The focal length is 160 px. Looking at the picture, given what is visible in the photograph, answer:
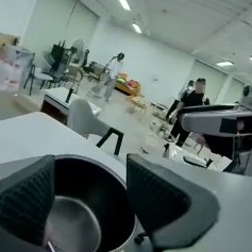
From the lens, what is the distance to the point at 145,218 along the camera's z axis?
0.358ft

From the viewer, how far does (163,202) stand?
3.57 inches

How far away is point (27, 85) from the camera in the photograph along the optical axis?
2.859 meters

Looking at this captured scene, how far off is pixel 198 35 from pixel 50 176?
15.521ft

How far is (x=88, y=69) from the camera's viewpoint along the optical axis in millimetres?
4228

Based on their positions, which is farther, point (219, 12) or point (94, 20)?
point (94, 20)

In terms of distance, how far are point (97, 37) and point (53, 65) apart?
1702mm

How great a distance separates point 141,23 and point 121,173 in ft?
14.505

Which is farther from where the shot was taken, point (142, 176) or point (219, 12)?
point (219, 12)

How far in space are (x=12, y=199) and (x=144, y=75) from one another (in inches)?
191.63

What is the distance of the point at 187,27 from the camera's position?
3.446 meters

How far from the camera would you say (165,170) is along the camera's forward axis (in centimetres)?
9.6

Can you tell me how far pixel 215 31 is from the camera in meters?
3.068

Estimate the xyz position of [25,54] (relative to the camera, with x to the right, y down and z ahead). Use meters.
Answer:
(-1.879, -1.263, 2.401)

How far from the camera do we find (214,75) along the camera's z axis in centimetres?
485.5

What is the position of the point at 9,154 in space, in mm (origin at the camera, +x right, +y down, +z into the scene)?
(-352, 111, 432)

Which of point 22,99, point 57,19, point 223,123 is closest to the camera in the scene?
point 223,123
